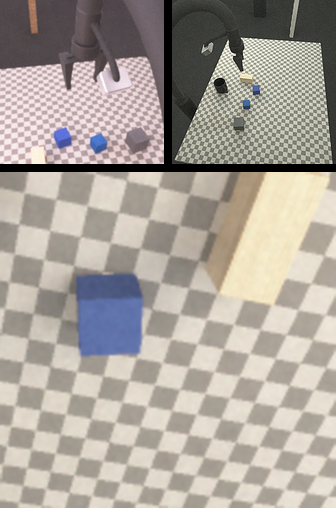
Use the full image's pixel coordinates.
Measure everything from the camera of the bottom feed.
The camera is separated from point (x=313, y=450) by 0.53 meters.
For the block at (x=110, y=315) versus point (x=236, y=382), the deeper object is point (x=236, y=382).
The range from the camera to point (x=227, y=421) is 0.50 meters.
